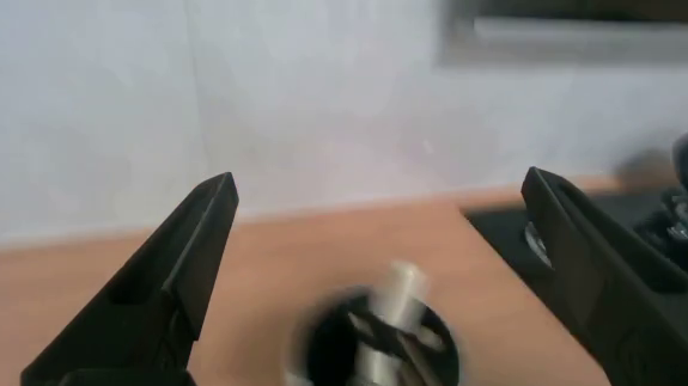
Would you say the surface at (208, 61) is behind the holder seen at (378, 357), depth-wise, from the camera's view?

Yes.

